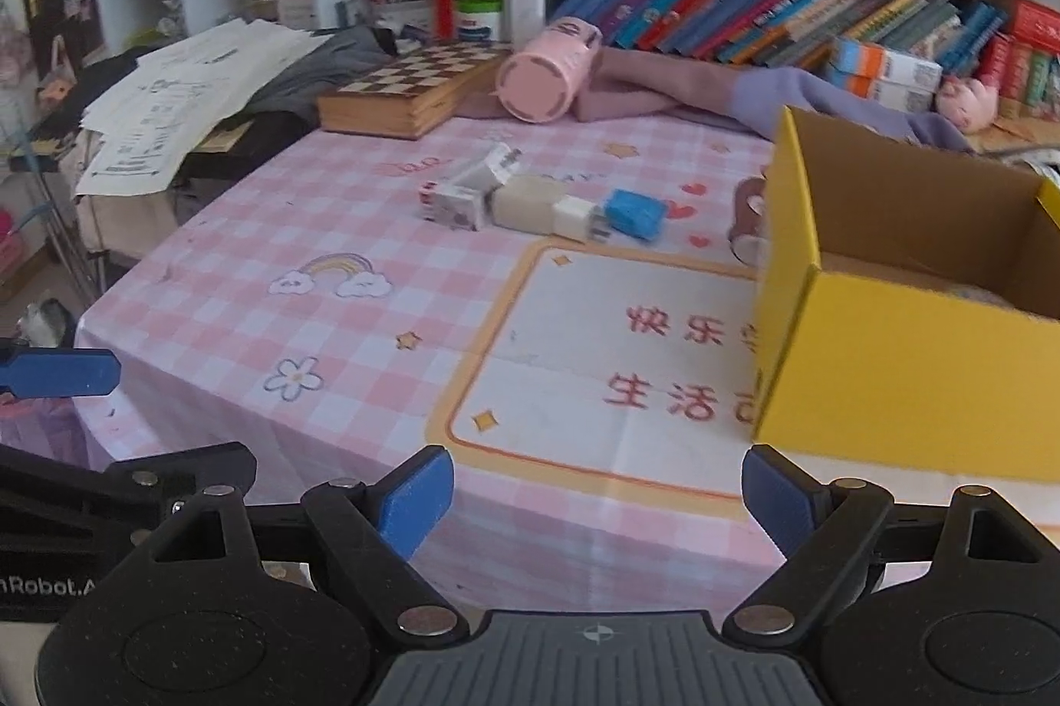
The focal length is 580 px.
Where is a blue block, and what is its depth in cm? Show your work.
Position in the image: (634, 214)
Opposite edges: (603, 204), (663, 225)
Size in the image = sqrt((663 - 603)^2 + (225 - 204)^2) = 64 px
Real size: about 5.0 cm
Depth = focal length * real size / size in the image = 580 * 5.0 / 64 = 45.3 cm
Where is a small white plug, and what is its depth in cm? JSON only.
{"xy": [575, 218], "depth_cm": 42.8}
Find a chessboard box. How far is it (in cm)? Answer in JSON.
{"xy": [409, 90], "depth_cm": 58.2}
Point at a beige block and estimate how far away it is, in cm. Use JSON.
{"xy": [527, 204], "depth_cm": 43.9}
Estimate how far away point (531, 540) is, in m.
0.277
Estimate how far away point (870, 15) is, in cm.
62.2
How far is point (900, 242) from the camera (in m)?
0.418
